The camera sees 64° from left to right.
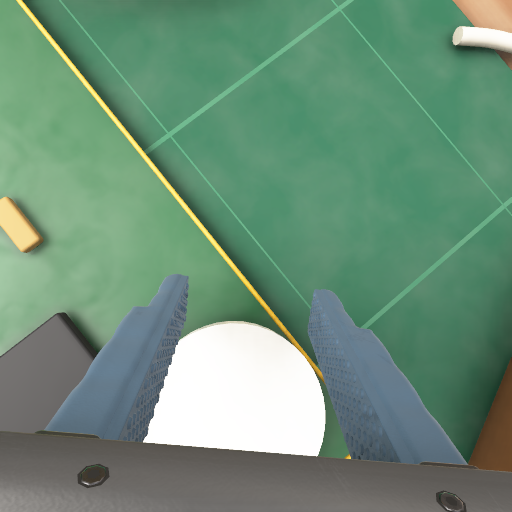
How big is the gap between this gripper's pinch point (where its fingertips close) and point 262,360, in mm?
37

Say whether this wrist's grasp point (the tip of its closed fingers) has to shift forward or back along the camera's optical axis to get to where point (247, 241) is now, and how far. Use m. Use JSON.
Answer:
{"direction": "forward", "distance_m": 0.070}

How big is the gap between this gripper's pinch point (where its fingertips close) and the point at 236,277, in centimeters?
5.8

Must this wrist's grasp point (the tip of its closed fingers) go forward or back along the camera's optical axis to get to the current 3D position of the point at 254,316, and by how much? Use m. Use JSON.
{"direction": "forward", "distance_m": 0.055}

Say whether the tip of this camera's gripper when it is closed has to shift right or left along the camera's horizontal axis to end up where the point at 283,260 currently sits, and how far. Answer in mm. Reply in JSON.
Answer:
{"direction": "right", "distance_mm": 22}

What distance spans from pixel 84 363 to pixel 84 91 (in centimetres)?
17.3

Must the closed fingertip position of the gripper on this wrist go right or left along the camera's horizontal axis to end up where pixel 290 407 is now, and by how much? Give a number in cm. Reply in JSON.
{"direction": "right", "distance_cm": 2.2}

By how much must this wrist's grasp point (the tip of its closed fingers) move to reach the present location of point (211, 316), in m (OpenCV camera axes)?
(-0.025, 0.014, 0.053)

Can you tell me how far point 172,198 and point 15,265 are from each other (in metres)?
0.105

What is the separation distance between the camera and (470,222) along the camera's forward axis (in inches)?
11.39

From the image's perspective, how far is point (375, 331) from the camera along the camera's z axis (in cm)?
27.7

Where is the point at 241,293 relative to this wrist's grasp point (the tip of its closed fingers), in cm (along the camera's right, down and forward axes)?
(-0.6, 0.0, 5.5)

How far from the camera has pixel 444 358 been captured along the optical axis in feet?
0.916

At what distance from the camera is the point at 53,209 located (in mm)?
258

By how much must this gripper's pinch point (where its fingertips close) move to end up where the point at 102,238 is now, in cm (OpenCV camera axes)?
(-9.4, -3.6, 5.2)

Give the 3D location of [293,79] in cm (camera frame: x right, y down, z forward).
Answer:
(2.7, -12.5, 28.9)

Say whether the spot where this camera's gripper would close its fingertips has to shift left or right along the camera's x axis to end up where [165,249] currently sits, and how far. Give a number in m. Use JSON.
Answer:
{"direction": "left", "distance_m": 0.055}

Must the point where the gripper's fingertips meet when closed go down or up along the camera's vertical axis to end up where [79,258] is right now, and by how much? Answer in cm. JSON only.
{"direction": "up", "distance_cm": 2.3}

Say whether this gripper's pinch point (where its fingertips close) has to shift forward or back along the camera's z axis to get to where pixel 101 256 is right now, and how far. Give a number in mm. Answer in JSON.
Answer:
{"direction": "forward", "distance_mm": 51}

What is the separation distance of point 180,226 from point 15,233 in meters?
0.099
